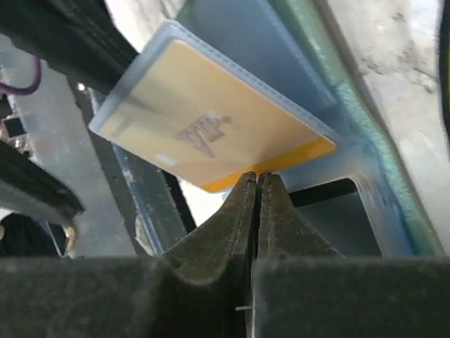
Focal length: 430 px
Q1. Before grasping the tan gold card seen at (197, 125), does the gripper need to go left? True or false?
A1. true

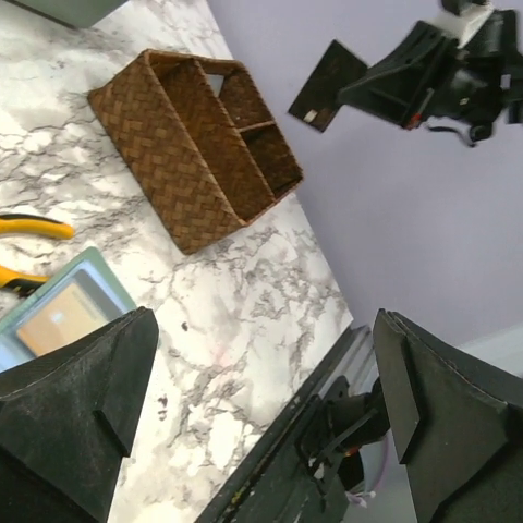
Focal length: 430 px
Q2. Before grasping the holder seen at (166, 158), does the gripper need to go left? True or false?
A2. true

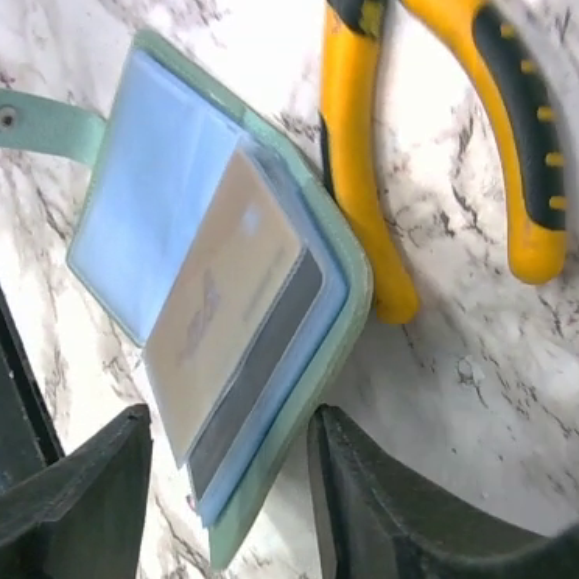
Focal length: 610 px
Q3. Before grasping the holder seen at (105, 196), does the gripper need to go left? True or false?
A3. true

